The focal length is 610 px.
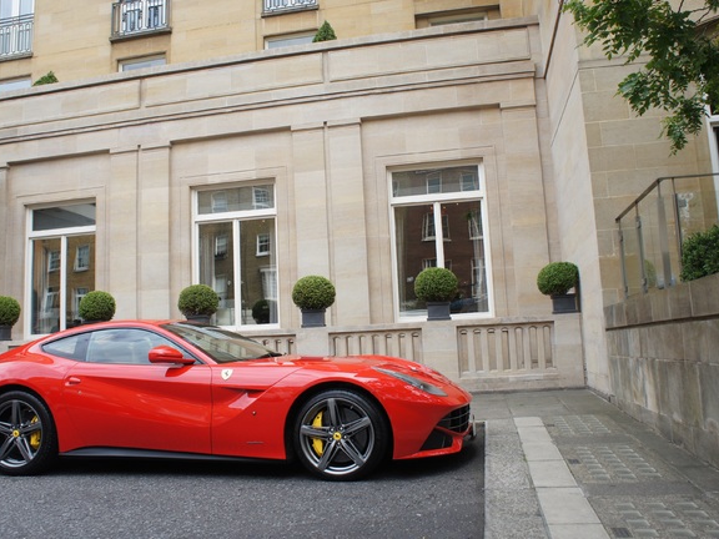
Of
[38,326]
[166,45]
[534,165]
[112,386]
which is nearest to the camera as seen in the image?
[112,386]

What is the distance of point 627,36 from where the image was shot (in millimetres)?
4632

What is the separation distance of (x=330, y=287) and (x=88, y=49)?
11.6 metres

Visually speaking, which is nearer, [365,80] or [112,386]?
[112,386]

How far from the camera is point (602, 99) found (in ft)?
28.3

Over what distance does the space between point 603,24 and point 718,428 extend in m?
3.13

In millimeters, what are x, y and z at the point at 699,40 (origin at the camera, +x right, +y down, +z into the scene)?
(2782, -1874, 5087)

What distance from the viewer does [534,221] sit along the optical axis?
37.3ft

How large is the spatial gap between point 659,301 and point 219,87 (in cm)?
1022

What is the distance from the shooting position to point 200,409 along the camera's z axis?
4.84 meters

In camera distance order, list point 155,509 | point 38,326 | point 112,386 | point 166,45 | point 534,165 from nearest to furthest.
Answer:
point 155,509
point 112,386
point 534,165
point 38,326
point 166,45

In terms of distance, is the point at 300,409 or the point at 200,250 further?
the point at 200,250

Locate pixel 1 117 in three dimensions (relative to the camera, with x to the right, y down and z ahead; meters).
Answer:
(-8.26, -3.50, 14.00)

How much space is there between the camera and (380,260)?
39.2 feet

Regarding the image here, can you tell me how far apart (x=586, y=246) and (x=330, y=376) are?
18.4 feet

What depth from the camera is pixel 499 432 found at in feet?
20.2

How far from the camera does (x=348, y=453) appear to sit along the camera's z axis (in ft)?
15.1

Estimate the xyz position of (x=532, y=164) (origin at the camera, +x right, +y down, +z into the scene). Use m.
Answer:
(3.23, -1.97, 11.54)

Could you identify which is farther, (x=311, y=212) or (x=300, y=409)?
(x=311, y=212)

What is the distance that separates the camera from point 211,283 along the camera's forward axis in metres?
12.9

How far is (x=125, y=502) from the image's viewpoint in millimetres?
4319

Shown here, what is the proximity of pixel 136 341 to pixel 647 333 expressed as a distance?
487cm

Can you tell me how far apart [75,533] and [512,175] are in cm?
973
